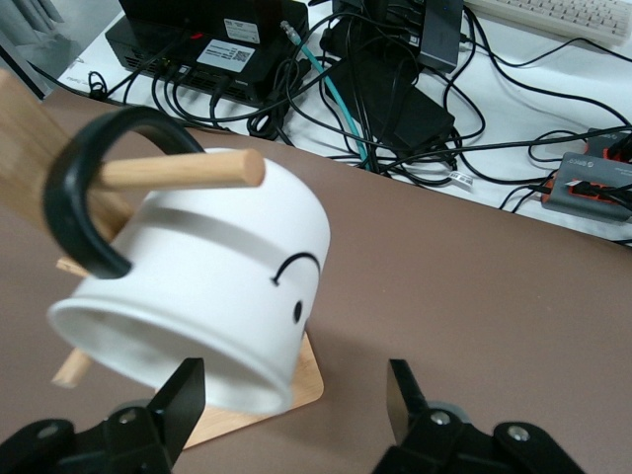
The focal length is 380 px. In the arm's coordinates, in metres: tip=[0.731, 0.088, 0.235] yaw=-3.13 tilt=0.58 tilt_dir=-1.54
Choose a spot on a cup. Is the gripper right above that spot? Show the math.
Cup: pixel (208, 295)
Where the gripper would land: (295, 385)
Error right in the image ≈ -0.022 m
Error up in the image ≈ 0.018 m
Image right, in the arm's axes = (cos(yaw), sin(yaw)) = (cos(-3.13), sin(-3.13)) = (-1.000, -0.012)
Image up, in the arm's axes = (-sin(yaw), cos(yaw)) = (0.012, -1.000)
Move = error right * image right + error up * image up = -0.022 * (-1.000, -0.012) + 0.018 * (0.012, -1.000) = (0.022, -0.018) m
Goal = tip + move = (0.731, 0.088) + (0.022, -0.018) = (0.753, 0.070) m
Length of the move = sqrt(0.022^2 + (-0.018)^2) = 0.028 m
Lined up (within 0.02 m)? 0.028 >= 0.02, so no
